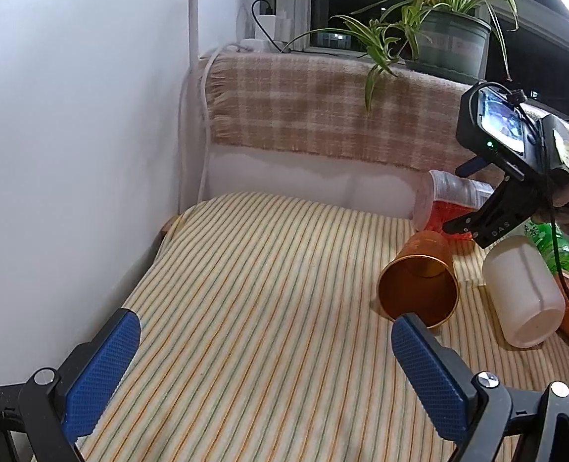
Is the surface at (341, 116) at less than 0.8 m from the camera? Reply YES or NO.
YES
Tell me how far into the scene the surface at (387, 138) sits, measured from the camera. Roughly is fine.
37 cm.
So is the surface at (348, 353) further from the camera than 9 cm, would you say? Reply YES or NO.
YES
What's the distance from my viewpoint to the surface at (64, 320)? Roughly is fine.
Maybe 22 cm.
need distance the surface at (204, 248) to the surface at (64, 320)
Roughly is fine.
I get 17 cm.
